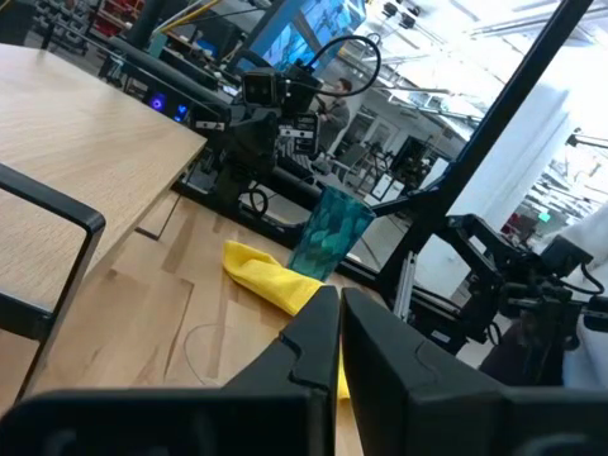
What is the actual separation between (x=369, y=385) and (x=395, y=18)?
5.201 metres

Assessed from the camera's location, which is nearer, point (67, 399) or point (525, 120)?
point (67, 399)

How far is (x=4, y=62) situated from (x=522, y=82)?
80.7 centimetres

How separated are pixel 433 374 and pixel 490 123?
820 millimetres

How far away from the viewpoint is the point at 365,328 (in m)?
0.080

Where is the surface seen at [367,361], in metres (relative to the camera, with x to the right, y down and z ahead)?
(0.012, 0.025, 0.076)

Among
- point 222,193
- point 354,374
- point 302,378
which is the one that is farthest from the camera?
point 222,193

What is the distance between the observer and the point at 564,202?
4.105m

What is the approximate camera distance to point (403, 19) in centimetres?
457.1

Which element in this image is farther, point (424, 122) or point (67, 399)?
point (424, 122)

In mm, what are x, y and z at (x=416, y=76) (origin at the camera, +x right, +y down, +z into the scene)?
(1261, -1703, 4625)

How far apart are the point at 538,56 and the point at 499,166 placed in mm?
3383

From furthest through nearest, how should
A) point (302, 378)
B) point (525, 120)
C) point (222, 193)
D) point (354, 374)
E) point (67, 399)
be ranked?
point (525, 120) → point (222, 193) → point (354, 374) → point (302, 378) → point (67, 399)

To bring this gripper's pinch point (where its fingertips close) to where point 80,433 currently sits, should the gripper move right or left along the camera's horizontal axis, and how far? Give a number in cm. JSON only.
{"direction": "left", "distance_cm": 2.9}

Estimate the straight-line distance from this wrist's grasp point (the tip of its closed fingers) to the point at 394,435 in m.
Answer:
0.048

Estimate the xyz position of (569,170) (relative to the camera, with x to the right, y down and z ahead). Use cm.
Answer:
(264.0, -57.3, 406.1)

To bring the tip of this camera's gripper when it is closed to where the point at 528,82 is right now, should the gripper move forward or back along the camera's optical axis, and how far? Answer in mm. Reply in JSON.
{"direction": "forward", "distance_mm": 652}

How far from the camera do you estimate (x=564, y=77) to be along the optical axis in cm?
366.6

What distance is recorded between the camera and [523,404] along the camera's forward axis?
0.035m

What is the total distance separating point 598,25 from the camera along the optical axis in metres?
3.439

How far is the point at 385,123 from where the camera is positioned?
4.270 m

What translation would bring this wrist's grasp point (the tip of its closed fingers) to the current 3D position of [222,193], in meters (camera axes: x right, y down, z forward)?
(-0.154, -0.081, 0.614)

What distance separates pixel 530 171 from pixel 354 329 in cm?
424.2

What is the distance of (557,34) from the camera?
2.447 feet

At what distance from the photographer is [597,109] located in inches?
147.69

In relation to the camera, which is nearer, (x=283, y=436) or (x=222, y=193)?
(x=283, y=436)

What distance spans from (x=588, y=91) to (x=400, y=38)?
196.0 cm
